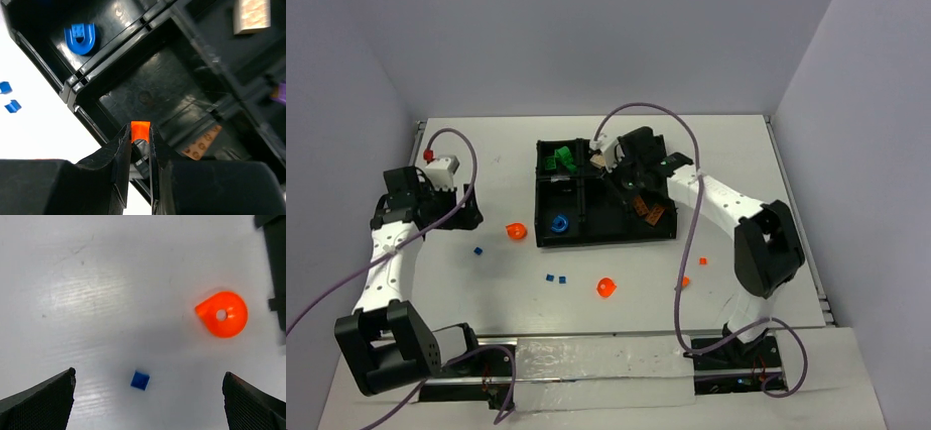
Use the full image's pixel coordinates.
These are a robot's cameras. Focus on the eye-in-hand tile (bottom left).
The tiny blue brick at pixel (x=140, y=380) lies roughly 13cm from the fingertips.
